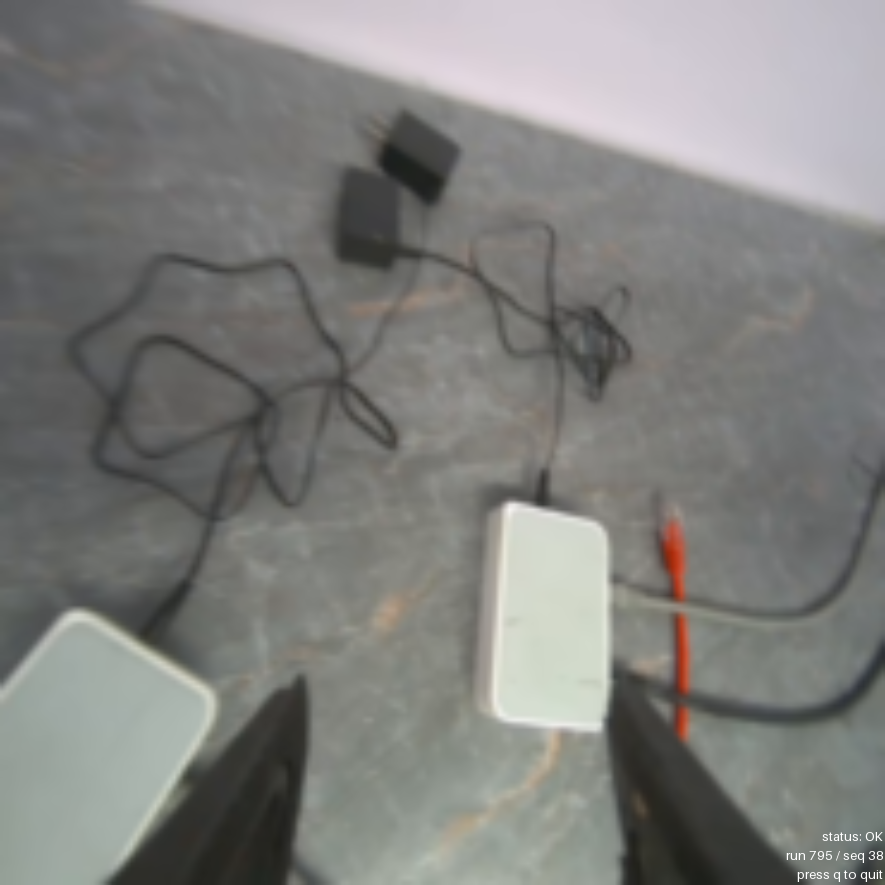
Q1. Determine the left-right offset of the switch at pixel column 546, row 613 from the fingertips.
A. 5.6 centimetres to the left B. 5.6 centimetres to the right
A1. B

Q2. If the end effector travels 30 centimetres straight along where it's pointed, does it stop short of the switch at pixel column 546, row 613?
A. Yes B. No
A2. B

